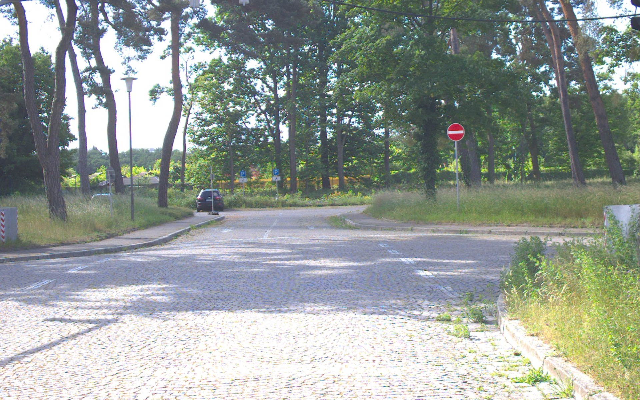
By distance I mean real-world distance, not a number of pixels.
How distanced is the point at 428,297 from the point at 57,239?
706 inches

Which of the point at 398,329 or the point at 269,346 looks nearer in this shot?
the point at 269,346

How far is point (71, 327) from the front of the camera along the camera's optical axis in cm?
1259

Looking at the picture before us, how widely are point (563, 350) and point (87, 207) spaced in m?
31.3

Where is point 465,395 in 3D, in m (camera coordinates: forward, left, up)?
(8.22, -1.06, -1.42)

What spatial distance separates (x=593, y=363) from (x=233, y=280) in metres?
10.0

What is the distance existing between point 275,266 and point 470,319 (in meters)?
8.52

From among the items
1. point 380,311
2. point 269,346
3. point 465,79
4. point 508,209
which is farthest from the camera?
point 465,79

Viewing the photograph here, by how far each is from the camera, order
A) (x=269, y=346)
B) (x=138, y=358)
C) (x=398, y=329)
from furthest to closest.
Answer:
1. (x=398, y=329)
2. (x=269, y=346)
3. (x=138, y=358)

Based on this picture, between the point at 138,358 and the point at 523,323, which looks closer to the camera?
the point at 138,358

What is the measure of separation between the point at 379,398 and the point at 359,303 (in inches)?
242

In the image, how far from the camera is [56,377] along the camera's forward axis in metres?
9.27

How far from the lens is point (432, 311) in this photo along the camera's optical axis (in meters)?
13.3

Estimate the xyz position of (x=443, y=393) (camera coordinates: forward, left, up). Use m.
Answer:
(8.31, -0.92, -1.43)

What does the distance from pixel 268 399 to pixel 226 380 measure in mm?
783

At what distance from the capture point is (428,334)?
452 inches

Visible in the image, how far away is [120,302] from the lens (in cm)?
1502

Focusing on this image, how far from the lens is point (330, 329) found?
38.6ft

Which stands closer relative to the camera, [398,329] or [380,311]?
[398,329]

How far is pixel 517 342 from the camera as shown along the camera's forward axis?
10.7 metres

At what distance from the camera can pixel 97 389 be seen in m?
8.61

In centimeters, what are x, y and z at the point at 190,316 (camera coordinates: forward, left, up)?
(1336, 149, -140)

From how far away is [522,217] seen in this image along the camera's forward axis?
116ft
